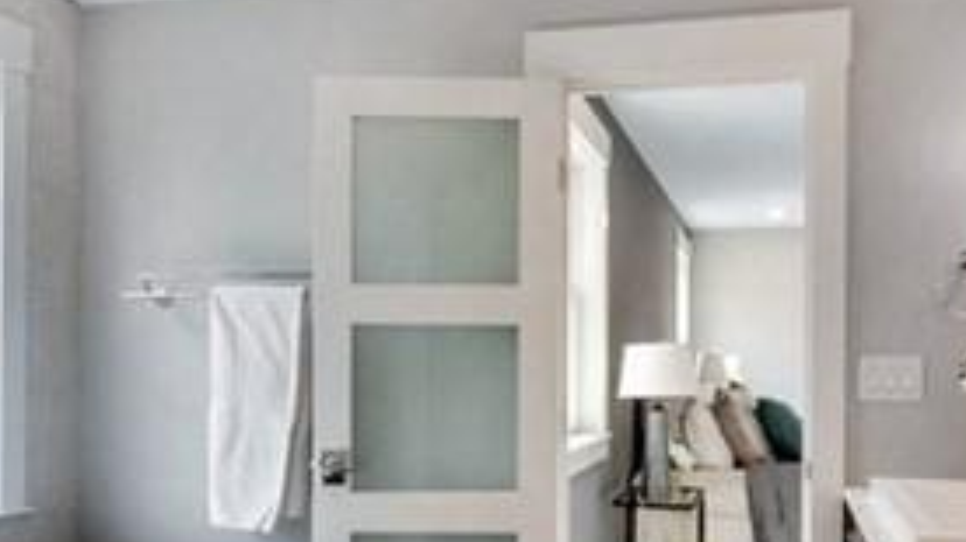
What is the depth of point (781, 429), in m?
5.24
